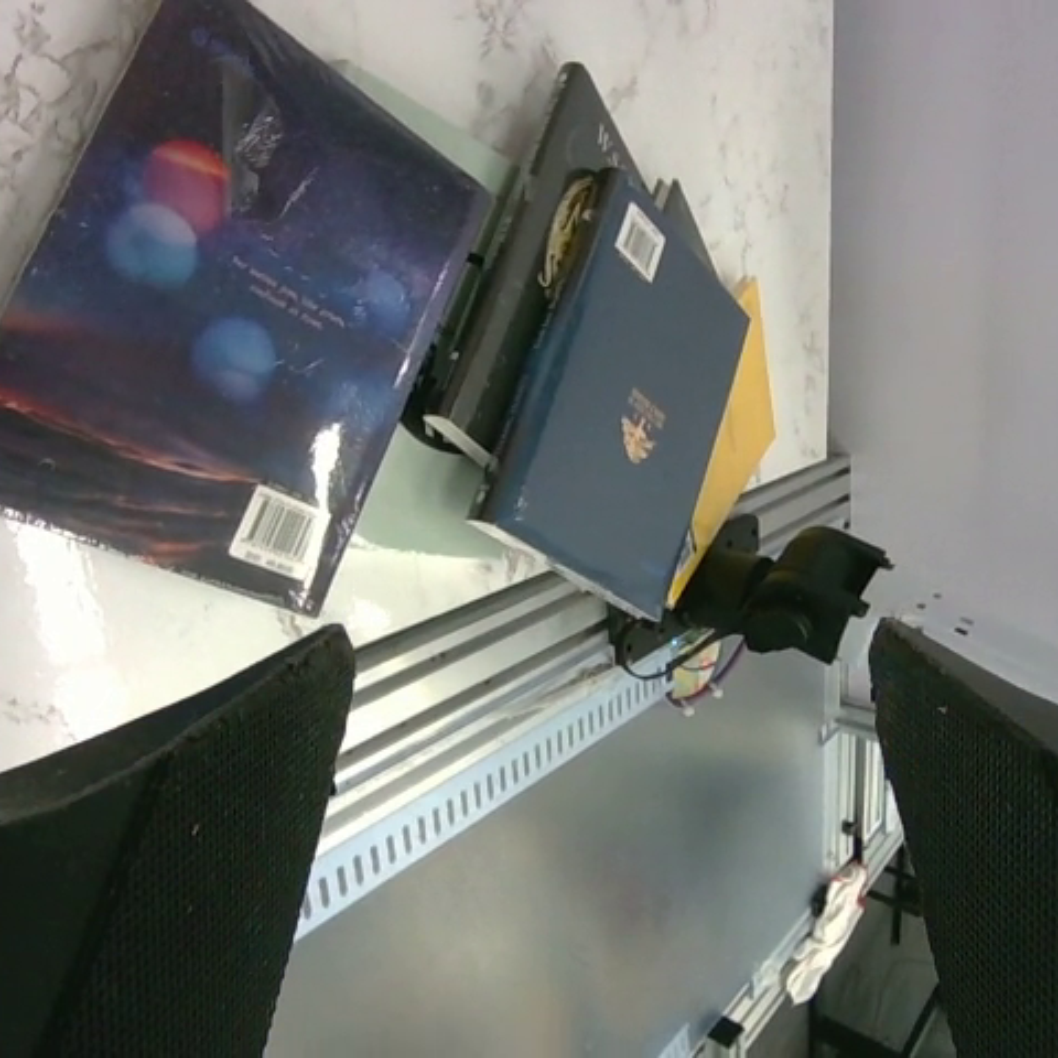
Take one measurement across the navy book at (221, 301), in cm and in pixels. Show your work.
Actual size ≈ 21.3 cm
Edge pixels: (117, 549), (321, 64)
Size in pixels = √((321 − 117)² + (549 − 64)²) = 526 px
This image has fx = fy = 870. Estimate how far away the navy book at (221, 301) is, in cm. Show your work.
Distance from the camera = focal length × actual size ÷ size in pixels = 870 × 21.3 ÷ 526 = 35.2 cm
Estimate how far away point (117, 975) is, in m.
0.079
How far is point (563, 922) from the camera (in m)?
0.619
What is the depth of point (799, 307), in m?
0.780
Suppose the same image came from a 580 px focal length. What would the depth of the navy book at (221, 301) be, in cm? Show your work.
Distance from the camera = focal length × actual size ÷ size in pixels = 580 × 21.3 ÷ 526 = 23.5 cm
